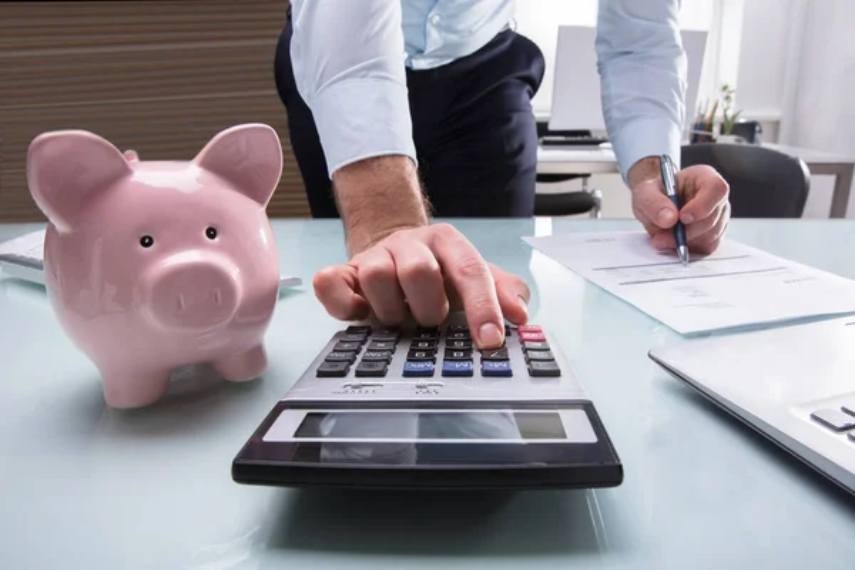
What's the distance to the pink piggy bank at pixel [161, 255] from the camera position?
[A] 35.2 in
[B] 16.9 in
[B]
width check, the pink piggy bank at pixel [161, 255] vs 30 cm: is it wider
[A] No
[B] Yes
[A]
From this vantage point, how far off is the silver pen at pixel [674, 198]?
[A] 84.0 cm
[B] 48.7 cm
[A]
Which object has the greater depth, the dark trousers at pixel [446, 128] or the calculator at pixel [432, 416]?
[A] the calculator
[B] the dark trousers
[B]
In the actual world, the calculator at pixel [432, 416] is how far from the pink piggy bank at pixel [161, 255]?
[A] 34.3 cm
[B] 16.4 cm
[B]
